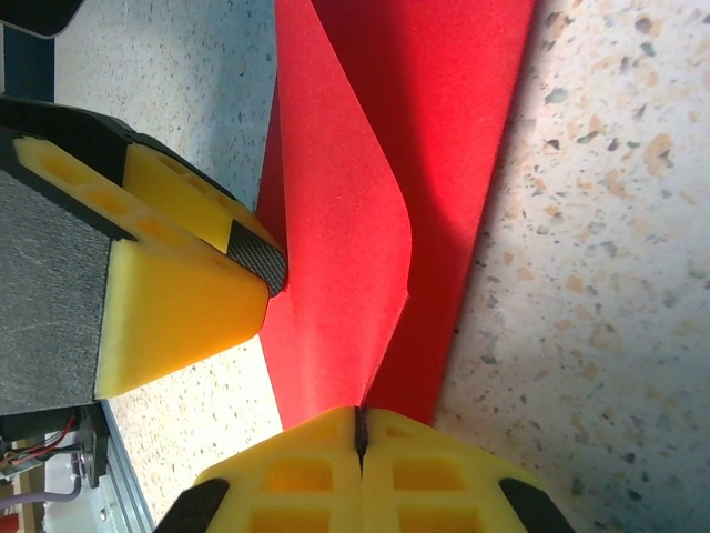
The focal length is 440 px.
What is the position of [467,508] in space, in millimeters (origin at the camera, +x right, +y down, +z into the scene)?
(15, 31, 57)

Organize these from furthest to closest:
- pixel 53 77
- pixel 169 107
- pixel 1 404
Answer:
pixel 53 77 → pixel 169 107 → pixel 1 404

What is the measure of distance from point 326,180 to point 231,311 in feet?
0.127

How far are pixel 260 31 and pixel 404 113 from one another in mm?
88

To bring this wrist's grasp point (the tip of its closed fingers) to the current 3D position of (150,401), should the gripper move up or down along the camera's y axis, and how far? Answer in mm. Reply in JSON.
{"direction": "down", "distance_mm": 47}

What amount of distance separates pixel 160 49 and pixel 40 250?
19.8 centimetres

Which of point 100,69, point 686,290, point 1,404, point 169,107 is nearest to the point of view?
point 686,290

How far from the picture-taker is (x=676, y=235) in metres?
0.063

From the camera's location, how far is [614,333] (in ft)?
0.229

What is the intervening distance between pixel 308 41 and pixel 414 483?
0.099 metres

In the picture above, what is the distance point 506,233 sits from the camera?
0.084 metres

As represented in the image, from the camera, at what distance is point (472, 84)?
0.272 feet

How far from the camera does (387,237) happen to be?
9.6 cm

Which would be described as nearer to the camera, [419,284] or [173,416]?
[419,284]

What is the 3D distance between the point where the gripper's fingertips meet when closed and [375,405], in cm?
0.8

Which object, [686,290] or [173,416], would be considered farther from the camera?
[173,416]

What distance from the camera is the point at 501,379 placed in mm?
85

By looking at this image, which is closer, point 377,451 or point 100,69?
point 377,451

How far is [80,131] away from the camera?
13.2 cm

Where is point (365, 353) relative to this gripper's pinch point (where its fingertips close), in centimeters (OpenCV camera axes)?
(0.1, -1.5, 0.9)

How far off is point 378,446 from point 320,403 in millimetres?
46

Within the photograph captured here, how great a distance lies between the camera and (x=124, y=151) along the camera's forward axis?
0.439 feet

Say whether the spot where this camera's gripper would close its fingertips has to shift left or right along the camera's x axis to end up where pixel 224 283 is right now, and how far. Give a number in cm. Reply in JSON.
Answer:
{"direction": "left", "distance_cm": 3.1}

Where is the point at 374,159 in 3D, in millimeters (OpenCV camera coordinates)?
(4, -25, 97)

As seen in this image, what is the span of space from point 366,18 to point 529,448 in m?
0.098

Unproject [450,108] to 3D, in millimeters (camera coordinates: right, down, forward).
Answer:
(19, -32, 86)

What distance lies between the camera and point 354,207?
0.101 m
